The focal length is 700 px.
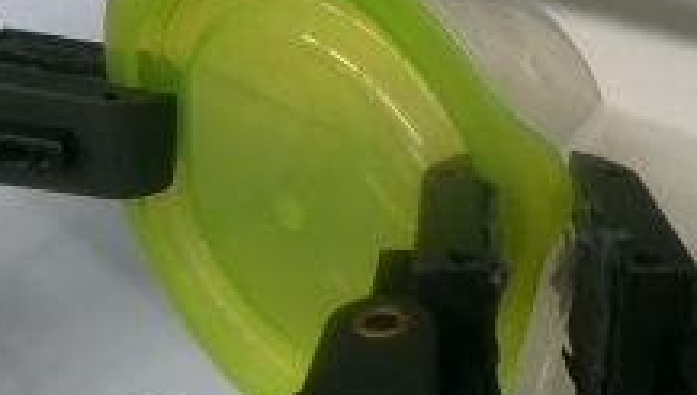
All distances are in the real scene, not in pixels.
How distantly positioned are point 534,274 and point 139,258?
0.662 feet

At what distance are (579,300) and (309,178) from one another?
68 millimetres

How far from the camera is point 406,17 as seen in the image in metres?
0.097

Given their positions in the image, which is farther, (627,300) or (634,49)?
(634,49)

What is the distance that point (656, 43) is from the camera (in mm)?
215

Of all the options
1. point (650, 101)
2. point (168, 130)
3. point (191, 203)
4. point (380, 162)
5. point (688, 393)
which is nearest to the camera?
point (688, 393)

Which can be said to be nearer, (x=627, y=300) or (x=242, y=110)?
(x=627, y=300)

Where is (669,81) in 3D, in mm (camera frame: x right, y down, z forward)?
(101, -36, 206)

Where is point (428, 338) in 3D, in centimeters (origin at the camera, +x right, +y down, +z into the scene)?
(0.8, 1.3, 6.6)

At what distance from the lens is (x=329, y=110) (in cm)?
12.8

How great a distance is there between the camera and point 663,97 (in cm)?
20.4

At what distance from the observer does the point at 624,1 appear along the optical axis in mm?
230

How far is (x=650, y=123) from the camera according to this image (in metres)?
0.201

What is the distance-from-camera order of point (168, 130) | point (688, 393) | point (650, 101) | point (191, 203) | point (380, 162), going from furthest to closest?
point (650, 101)
point (191, 203)
point (168, 130)
point (380, 162)
point (688, 393)

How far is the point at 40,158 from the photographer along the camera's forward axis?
0.146 m

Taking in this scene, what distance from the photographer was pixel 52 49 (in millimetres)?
170

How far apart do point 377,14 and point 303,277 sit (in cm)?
7.6

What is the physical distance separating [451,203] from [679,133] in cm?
13.8

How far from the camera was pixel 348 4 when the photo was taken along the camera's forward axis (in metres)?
0.113

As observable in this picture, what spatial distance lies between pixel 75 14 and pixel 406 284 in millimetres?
361

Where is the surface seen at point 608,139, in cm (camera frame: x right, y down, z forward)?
(8.0, -1.8, 20.5)

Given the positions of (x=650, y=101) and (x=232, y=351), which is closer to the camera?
(x=232, y=351)

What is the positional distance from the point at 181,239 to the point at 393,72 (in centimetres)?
8.5
